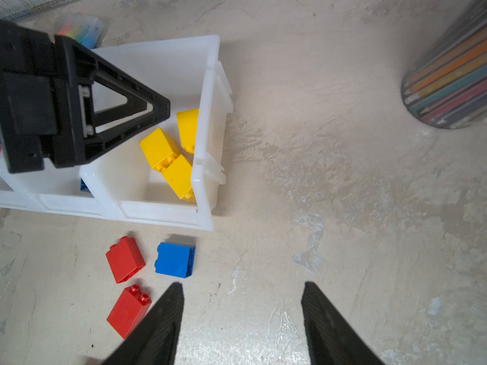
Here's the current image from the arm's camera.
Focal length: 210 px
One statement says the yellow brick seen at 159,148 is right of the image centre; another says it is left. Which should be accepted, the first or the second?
the second
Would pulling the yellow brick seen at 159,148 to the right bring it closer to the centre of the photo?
yes
